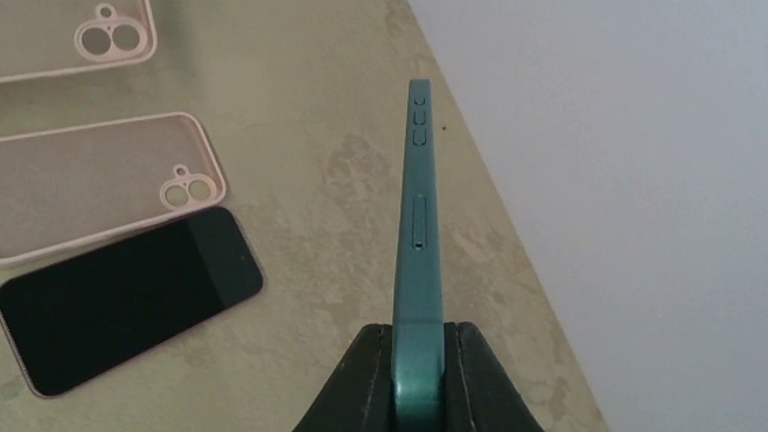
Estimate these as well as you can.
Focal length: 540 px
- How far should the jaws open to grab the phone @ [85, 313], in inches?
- I'd put it at 2.7 inches.
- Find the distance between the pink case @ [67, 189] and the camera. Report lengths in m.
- Depth: 0.333 meters.
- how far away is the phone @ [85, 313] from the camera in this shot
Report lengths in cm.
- 30.8 centimeters or so.
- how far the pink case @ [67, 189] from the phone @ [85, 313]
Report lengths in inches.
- ~3.1 inches
